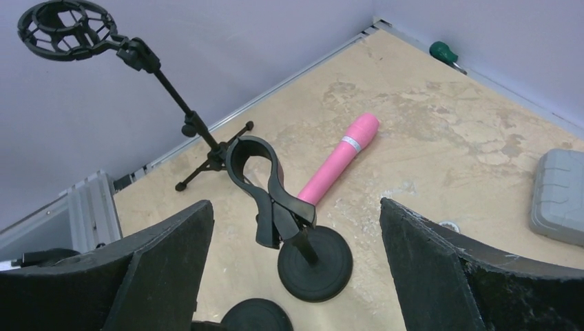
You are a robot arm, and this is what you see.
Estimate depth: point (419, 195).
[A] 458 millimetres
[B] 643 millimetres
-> A
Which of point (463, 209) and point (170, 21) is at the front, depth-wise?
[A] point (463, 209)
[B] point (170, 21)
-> A
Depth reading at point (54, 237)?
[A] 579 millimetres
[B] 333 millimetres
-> A
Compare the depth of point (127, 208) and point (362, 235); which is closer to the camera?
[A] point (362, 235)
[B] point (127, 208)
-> A
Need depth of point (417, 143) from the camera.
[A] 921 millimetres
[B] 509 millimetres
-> B
